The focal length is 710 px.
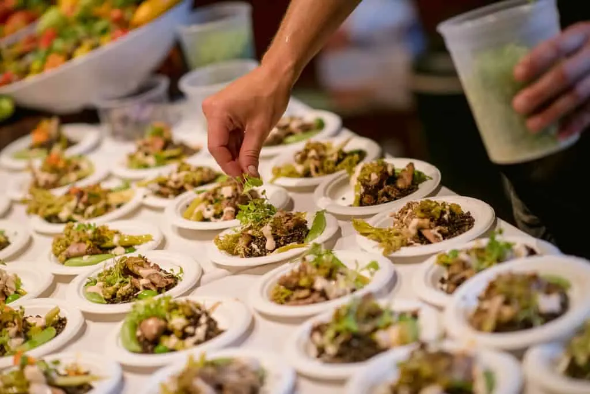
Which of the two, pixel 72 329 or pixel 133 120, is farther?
pixel 133 120

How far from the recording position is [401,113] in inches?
241

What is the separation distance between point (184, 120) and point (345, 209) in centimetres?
172

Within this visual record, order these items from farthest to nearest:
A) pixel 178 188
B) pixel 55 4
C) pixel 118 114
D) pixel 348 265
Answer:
1. pixel 55 4
2. pixel 118 114
3. pixel 178 188
4. pixel 348 265

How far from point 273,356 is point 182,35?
2.62 metres

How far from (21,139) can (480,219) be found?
9.32 ft

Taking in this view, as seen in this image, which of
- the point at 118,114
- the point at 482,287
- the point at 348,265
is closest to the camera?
the point at 482,287

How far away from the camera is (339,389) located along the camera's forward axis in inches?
61.3

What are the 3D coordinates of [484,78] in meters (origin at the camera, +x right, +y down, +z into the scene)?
(0.50, -0.31, 1.88)

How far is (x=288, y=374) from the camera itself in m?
1.58

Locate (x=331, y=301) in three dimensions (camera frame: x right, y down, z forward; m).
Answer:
(0.09, 0.26, 1.80)

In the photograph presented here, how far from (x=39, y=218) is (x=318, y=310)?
155cm

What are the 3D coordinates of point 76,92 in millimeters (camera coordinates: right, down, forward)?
(-1204, -578, 3926)

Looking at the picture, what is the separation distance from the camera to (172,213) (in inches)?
104

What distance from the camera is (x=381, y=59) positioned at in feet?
22.0

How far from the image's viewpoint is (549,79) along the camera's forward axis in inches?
67.1

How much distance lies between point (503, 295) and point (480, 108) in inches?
23.3

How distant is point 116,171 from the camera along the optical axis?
3.25 meters

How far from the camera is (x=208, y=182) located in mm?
2924

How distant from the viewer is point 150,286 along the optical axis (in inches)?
82.9

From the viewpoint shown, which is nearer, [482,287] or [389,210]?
[482,287]

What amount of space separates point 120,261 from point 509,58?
1.28 meters

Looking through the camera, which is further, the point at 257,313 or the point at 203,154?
the point at 203,154
